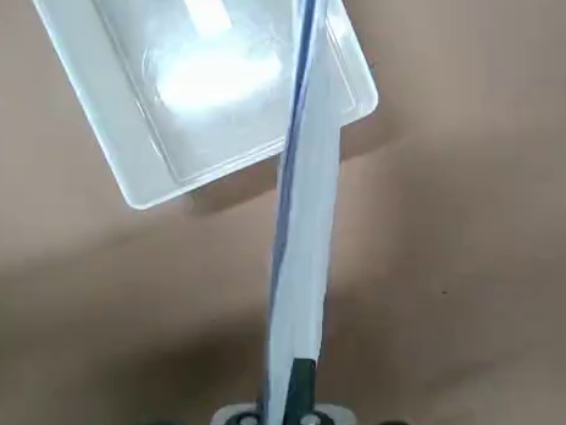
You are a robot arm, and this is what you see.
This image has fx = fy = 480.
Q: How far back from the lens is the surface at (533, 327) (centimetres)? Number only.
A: 50
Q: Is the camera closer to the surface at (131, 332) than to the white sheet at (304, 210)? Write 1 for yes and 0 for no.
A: 0
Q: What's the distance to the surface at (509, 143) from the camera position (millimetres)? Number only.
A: 483
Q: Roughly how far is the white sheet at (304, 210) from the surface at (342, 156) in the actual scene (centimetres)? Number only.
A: 35
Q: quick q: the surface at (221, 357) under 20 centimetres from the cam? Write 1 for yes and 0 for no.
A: 0
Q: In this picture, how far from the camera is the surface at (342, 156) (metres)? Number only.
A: 0.51
